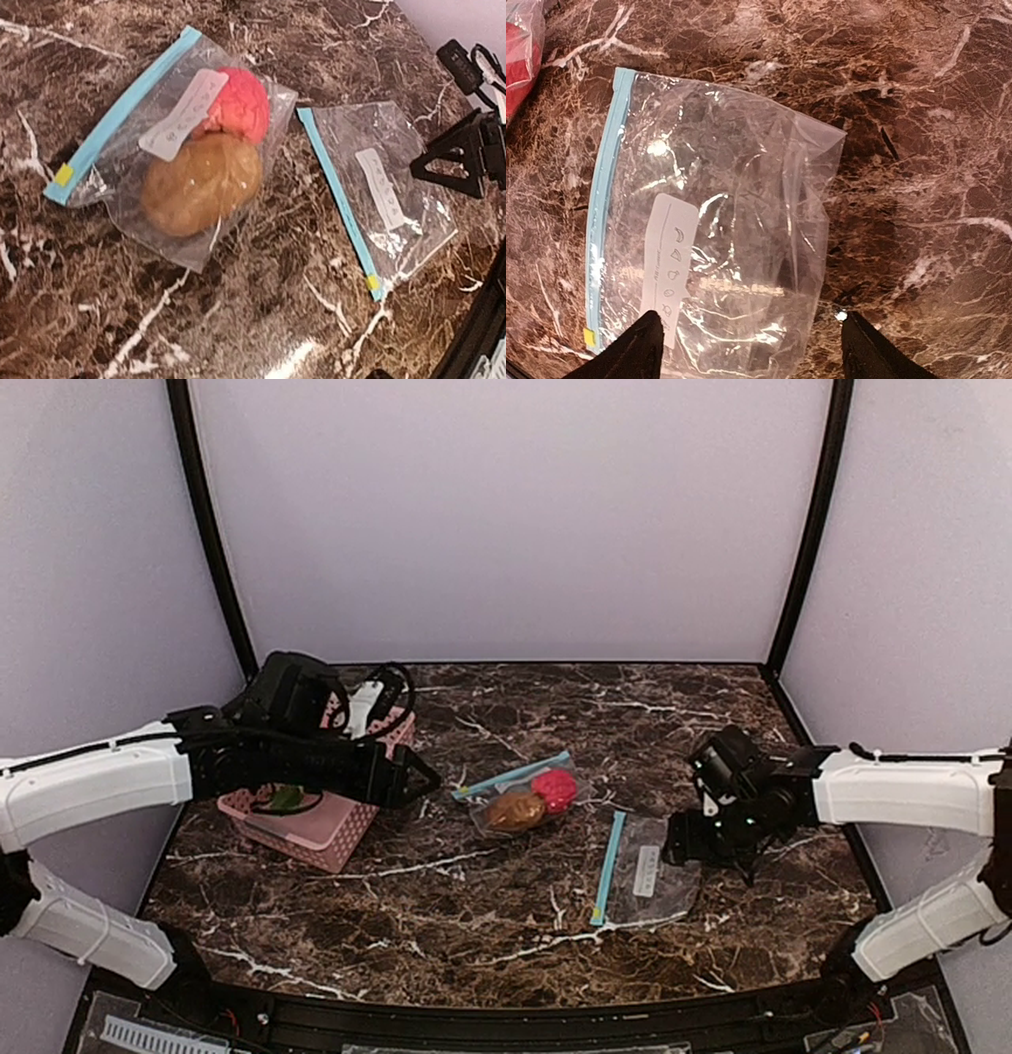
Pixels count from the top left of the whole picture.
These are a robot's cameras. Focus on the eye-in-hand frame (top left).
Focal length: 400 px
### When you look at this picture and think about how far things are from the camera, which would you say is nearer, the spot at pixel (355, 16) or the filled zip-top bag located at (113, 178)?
filled zip-top bag located at (113, 178)

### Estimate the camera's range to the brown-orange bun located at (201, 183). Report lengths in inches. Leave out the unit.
10.0

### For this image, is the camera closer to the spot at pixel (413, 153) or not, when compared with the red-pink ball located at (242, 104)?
nope

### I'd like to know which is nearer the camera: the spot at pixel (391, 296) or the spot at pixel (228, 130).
spot at pixel (228, 130)

